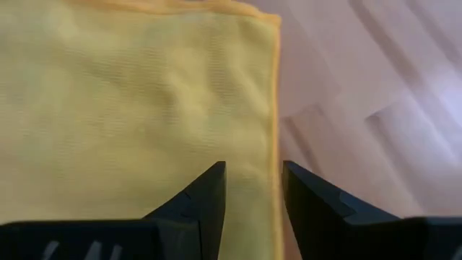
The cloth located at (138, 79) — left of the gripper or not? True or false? true
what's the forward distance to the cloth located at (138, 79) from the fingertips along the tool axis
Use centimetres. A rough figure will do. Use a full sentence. The approach-axis offset between the TCP and the cloth located at (138, 79) is 3 cm.
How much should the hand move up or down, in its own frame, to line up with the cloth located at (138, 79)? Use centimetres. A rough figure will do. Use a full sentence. The up/down offset of the cloth located at (138, 79) from the tool axis, in the gripper's own frame, is 4 cm up.
